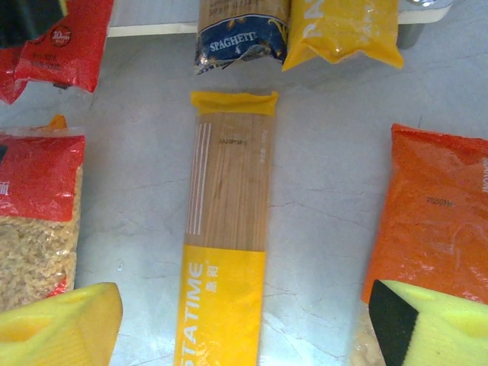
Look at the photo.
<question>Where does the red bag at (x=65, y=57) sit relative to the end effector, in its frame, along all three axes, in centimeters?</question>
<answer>16.2 left, then 5.7 up, then 22.4 forward</answer>
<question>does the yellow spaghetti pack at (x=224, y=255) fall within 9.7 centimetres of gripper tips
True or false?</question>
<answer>false</answer>
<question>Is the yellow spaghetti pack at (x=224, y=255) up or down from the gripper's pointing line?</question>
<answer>down</answer>
